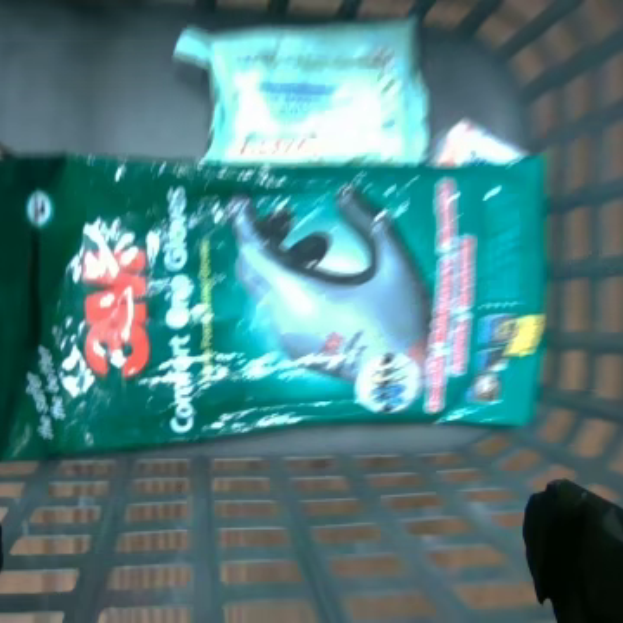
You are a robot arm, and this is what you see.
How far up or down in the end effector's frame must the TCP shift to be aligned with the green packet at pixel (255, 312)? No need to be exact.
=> Down by 2 in.
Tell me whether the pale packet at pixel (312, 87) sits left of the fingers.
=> Nope.
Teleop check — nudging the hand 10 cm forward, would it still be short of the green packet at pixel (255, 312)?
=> Yep.
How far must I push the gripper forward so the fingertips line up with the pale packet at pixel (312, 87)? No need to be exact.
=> About 9 in.
